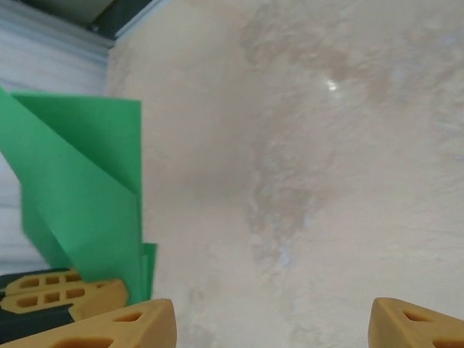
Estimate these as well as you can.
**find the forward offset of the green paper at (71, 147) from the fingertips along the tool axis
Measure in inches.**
4.6in

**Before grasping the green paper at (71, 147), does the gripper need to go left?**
yep

